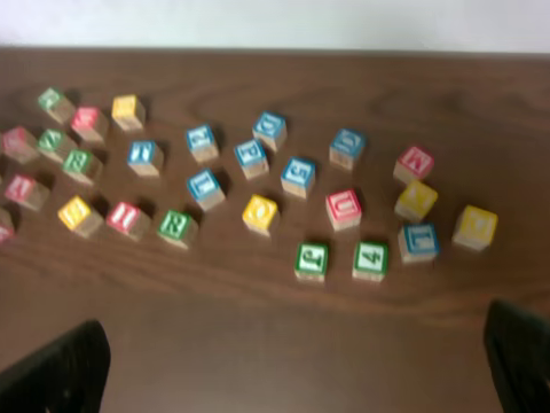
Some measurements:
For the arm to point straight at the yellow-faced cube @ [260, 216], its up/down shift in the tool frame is 0.11 m down.
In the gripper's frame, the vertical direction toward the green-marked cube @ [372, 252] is down.
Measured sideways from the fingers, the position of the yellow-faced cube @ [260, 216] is 0.03 m left.
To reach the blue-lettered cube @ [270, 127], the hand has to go left.
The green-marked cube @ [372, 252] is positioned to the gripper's right.
